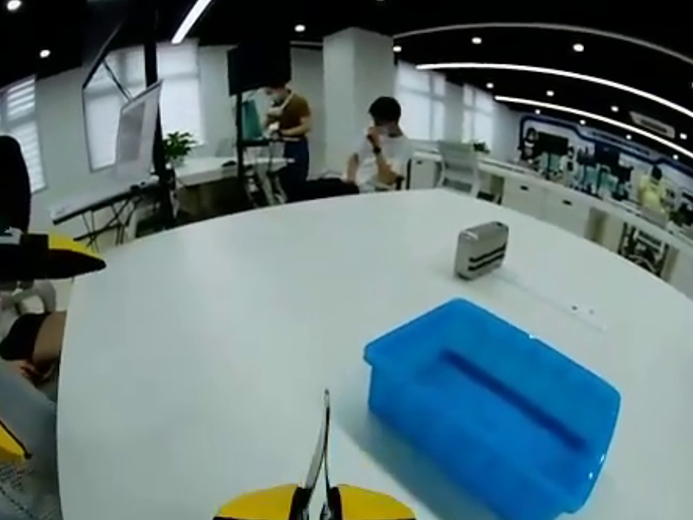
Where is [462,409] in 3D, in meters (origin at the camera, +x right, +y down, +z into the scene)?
(0.091, 0.108, 0.220)

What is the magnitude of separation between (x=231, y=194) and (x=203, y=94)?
99.71 inches

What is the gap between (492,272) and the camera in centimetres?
47.9

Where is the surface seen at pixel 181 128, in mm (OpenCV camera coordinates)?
(-2132, -1898, 3857)

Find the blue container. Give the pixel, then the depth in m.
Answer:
[498, 405], 0.224 m

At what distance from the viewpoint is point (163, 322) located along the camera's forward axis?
0.317 meters

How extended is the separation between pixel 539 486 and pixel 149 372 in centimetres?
30.4

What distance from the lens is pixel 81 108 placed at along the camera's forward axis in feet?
9.575

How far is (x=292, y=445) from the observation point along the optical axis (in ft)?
0.615

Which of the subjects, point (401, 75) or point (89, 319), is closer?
point (89, 319)

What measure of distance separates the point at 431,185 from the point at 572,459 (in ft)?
10.350

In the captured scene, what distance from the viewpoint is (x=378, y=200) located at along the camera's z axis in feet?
2.935

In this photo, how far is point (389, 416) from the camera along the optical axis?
0.204 metres

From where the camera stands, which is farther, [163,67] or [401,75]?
[401,75]

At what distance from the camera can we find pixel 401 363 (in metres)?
0.238

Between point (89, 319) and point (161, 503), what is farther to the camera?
point (89, 319)

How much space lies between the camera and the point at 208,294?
1.243 ft

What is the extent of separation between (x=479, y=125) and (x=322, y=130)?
3.255m
